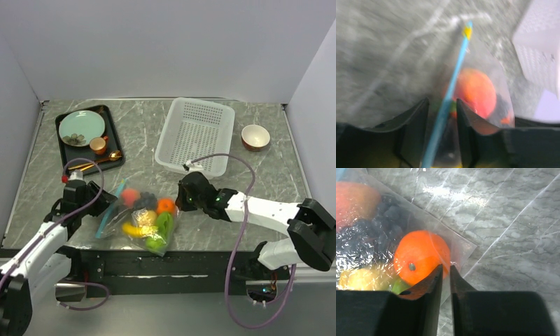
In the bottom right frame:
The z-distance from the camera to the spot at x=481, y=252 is 184 millimetres.
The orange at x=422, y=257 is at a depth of 147 millimetres.
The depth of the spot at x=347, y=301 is 33 millimetres.
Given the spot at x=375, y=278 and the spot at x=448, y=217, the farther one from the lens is the spot at x=448, y=217.
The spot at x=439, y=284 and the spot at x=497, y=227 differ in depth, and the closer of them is the spot at x=439, y=284.
